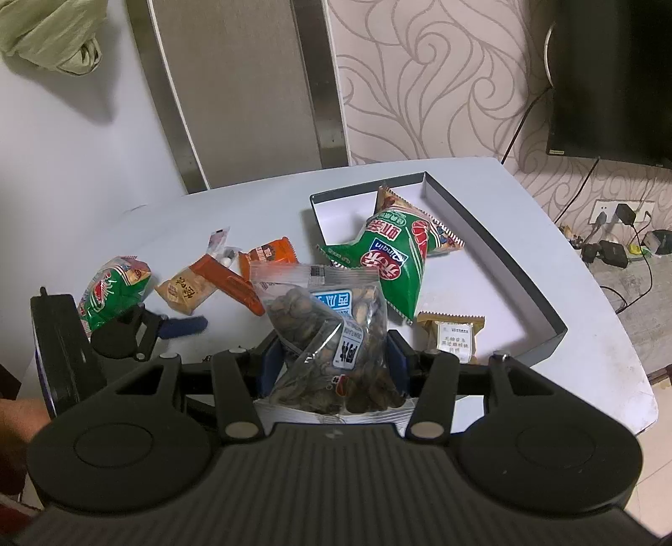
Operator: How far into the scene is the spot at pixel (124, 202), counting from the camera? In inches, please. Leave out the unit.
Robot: 27.0
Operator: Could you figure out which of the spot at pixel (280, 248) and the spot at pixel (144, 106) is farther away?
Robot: spot at pixel (144, 106)
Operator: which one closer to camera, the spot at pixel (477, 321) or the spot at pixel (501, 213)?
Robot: spot at pixel (477, 321)
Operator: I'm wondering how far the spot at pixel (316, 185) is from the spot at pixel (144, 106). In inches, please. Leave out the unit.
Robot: 19.4
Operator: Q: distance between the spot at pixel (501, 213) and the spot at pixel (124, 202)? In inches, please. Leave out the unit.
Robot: 33.5
